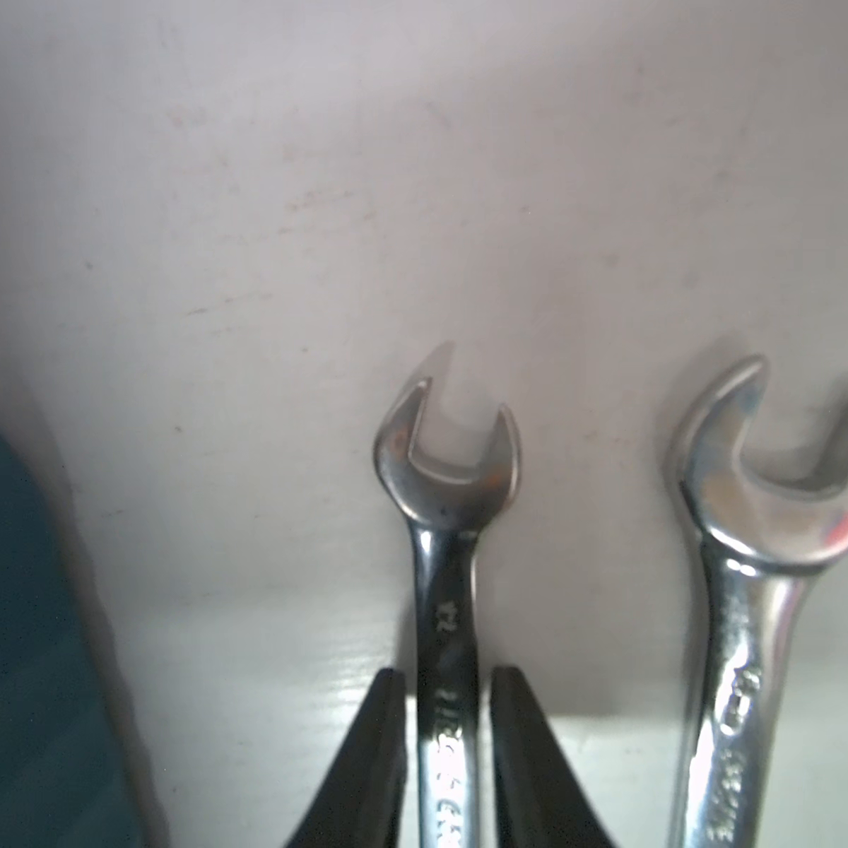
Lateral shift needed to align the end effector with the small wrench at (448, 499)? right: 0.1 centimeters
How far in the gripper's pointing direction does the small wrench at (448, 499) lie beyond the fingertips? ~0.8 centimeters
